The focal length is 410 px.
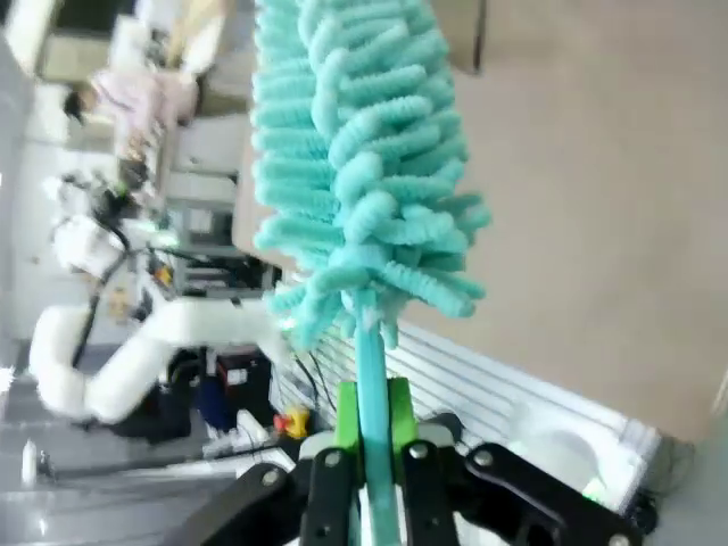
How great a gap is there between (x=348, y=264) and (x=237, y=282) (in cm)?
264.5

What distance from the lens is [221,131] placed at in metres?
3.56

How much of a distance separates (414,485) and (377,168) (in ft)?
0.27

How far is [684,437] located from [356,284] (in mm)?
412

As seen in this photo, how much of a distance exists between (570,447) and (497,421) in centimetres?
16.2

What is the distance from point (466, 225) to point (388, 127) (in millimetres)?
39

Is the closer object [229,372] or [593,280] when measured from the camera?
[593,280]

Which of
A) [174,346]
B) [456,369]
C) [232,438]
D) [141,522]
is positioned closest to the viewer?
[456,369]

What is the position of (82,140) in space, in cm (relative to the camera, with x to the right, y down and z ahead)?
(-399.6, -198.5, 461.6)

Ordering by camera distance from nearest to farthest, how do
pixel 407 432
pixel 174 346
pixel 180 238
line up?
pixel 407 432, pixel 174 346, pixel 180 238

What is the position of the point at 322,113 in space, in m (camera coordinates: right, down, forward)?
(-0.012, -0.050, 0.115)

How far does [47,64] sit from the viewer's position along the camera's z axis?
3.83m

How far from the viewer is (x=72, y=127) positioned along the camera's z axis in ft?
14.59

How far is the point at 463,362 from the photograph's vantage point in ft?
2.32

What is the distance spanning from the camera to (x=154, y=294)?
8.601 ft

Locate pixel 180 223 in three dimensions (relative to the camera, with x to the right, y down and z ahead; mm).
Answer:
(-1096, -339, 2264)

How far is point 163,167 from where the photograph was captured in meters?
2.15

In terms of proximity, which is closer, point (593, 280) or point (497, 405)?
point (593, 280)

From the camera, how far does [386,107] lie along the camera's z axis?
4.35 inches

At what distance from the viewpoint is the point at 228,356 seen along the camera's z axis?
2.49 m

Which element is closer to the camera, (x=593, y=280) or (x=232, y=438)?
(x=593, y=280)

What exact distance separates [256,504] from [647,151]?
0.45 metres

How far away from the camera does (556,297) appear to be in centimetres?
43.4
